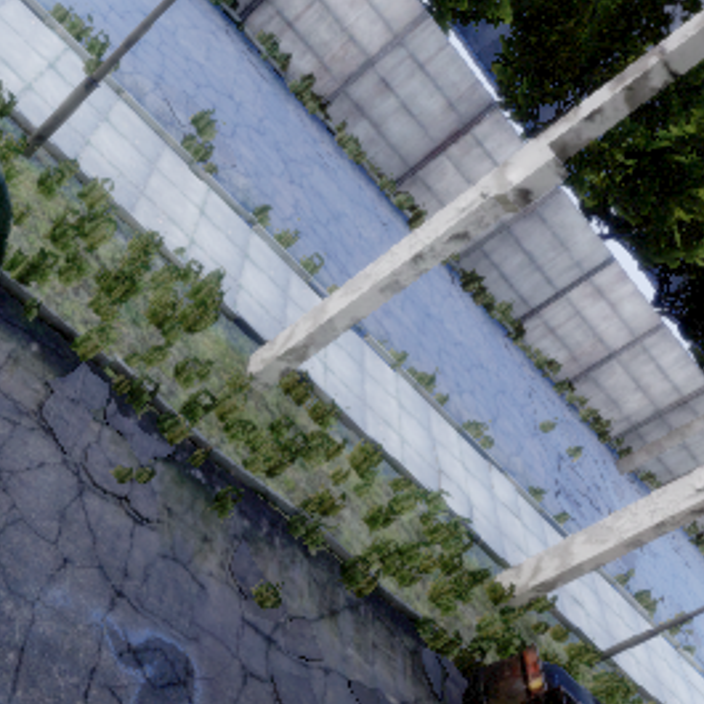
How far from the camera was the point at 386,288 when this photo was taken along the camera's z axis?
35.4 ft

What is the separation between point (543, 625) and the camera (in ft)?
47.7

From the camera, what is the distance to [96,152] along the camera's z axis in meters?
11.9

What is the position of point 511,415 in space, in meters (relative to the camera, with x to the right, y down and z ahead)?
(3.95, 1.63, 21.33)

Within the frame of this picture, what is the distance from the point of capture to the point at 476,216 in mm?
10274

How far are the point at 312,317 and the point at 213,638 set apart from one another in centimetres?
472

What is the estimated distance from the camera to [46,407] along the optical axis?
26.1 feet

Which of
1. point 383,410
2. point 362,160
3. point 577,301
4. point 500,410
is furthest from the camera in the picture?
point 577,301

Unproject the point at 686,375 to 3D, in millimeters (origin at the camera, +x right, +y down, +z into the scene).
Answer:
(10849, 829, 28087)

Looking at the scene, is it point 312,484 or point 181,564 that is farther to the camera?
point 312,484

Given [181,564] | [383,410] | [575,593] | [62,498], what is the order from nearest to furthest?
[62,498] → [181,564] → [383,410] → [575,593]

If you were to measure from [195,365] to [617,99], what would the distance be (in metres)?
5.87

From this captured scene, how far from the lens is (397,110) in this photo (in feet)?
76.2

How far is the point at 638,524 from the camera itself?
13.3m

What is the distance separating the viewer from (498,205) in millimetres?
10202

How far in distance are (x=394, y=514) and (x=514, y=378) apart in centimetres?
1262

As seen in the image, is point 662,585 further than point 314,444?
Yes

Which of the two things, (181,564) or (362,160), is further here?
(362,160)

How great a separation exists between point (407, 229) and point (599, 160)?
7120 millimetres

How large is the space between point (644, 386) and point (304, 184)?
15160mm

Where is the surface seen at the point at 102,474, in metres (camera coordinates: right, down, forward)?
(-2.42, 1.19, 8.07)

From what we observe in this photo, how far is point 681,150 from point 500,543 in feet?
58.4

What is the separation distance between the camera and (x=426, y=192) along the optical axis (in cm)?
2449
